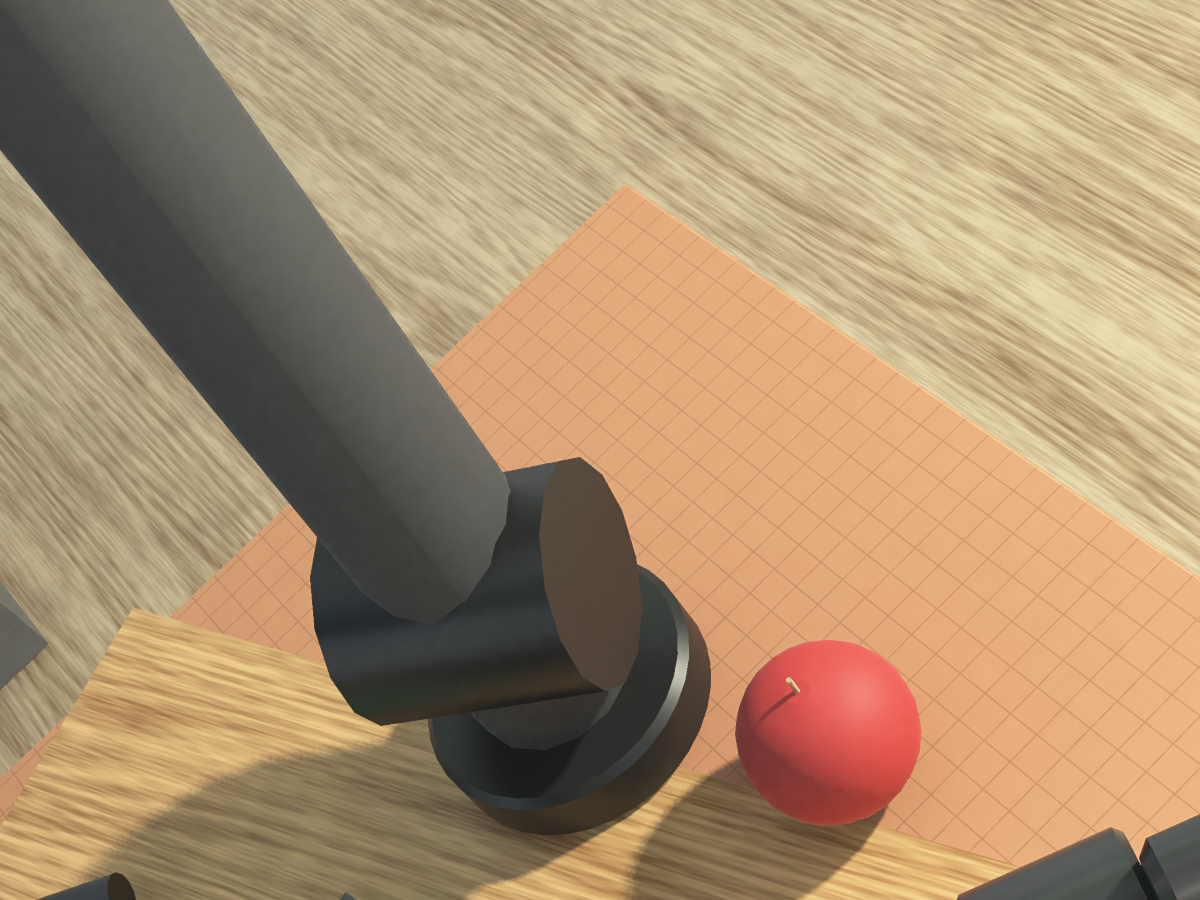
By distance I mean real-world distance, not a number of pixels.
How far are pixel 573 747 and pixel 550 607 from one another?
0.392 feet

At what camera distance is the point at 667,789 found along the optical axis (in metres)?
1.13

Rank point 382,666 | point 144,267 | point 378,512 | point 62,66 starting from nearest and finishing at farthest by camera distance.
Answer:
point 62,66, point 144,267, point 378,512, point 382,666

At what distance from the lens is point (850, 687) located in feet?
3.40

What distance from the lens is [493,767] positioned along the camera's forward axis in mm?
1140

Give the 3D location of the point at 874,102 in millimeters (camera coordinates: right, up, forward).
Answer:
(253, 320, 2215)

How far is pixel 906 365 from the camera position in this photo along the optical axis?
2021 mm

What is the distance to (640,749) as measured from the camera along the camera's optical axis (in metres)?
1.11

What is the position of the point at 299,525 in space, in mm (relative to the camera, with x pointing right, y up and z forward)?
(-168, -42, 1341)

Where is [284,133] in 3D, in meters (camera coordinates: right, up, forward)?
(-0.338, 0.339, 2.574)

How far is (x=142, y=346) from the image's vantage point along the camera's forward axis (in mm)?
2473

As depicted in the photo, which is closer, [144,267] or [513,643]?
[144,267]

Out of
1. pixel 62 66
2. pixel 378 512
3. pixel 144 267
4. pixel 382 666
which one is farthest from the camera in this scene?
pixel 382 666

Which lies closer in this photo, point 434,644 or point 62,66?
point 62,66

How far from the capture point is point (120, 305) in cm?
252.8

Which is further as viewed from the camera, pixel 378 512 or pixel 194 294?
pixel 378 512

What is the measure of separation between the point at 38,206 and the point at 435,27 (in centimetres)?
50.4

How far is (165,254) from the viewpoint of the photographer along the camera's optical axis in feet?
2.93

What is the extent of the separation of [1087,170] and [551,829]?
1103 mm

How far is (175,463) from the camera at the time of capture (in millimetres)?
2349

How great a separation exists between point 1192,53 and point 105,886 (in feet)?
4.22

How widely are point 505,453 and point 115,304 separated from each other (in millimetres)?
1321

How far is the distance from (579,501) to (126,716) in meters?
0.36
